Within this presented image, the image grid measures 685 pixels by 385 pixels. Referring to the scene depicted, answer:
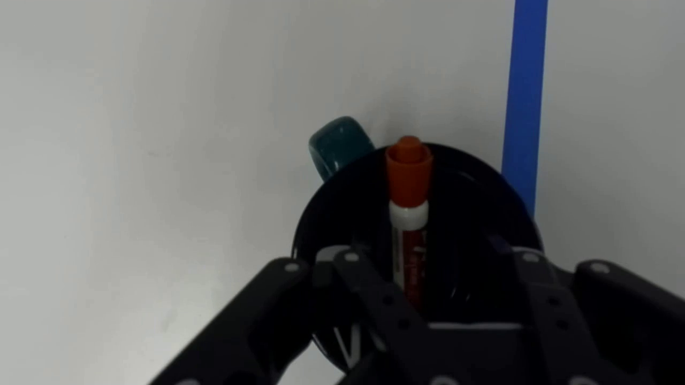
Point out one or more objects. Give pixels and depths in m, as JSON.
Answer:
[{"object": "red marker", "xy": [409, 216], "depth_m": 0.165}]

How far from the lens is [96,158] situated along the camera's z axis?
0.26 meters

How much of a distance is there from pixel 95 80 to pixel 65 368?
188mm

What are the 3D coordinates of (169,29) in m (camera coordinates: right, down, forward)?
(-0.125, -0.118, 0.280)

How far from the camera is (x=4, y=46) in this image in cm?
27.7

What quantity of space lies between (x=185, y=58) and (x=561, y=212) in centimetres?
27.5

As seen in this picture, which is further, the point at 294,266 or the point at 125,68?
the point at 125,68

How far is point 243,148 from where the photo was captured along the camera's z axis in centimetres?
26.4

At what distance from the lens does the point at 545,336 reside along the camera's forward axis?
8.4 centimetres

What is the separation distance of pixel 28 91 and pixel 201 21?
0.419ft

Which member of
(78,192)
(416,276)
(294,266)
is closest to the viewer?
(294,266)

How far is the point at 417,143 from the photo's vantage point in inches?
5.95

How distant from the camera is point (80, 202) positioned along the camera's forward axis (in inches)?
10.13

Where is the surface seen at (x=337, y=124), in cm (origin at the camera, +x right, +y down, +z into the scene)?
(-0.4, -3.5, 19.7)

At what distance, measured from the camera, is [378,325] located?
0.287ft

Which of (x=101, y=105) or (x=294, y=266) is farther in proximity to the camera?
(x=101, y=105)

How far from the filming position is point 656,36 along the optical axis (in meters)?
0.28

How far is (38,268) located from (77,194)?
5.1 centimetres
